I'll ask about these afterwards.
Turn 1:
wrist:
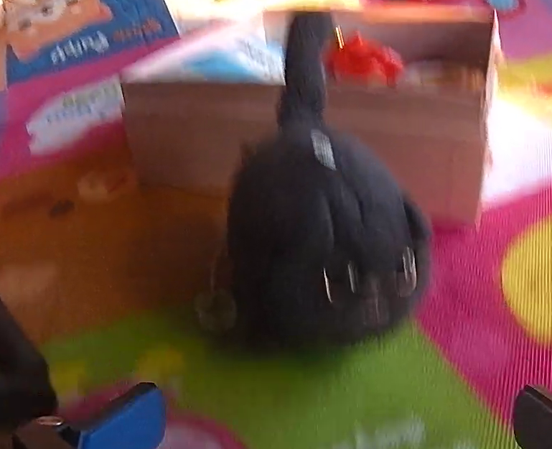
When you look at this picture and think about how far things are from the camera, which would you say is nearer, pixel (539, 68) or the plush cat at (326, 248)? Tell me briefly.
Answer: It's the plush cat at (326, 248).
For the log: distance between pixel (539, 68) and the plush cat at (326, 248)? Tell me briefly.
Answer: Roughly 42.3 centimeters.
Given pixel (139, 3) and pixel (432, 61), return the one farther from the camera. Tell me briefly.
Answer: Pixel (139, 3) sits farther back.
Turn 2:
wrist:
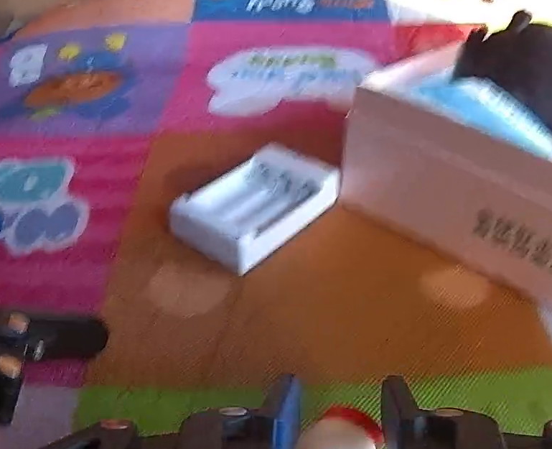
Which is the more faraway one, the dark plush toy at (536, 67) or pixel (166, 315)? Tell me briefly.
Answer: The dark plush toy at (536, 67) is the more distant one.
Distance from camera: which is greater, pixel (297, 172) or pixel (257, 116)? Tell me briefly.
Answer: Pixel (257, 116), by depth.
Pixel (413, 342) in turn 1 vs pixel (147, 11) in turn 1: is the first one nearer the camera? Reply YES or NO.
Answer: YES
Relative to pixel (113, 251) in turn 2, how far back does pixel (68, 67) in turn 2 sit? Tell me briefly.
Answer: By about 20.8 centimeters.
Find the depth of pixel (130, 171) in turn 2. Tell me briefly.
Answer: Around 31.8 centimeters.
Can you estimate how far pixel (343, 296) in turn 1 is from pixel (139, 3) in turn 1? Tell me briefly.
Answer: roughly 55.0 centimeters
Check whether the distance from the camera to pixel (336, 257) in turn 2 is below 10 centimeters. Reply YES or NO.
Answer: NO
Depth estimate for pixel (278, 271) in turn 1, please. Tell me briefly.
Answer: The depth is 17.1 centimeters.
